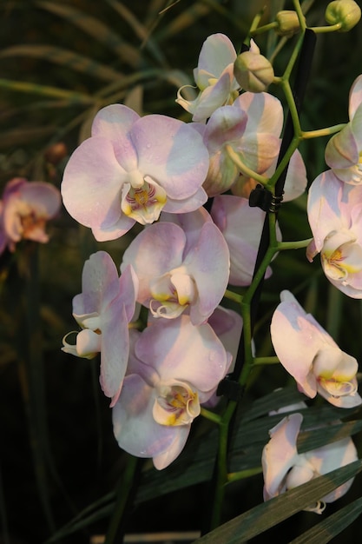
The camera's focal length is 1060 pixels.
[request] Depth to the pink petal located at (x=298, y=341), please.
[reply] 673 mm
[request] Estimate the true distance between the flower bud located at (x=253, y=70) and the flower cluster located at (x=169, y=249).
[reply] 127 mm
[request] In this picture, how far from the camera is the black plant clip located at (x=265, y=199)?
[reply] 668 mm
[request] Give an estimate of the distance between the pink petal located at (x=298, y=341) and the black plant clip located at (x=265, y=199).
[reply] 92 mm
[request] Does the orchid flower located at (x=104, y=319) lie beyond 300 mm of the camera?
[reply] Yes
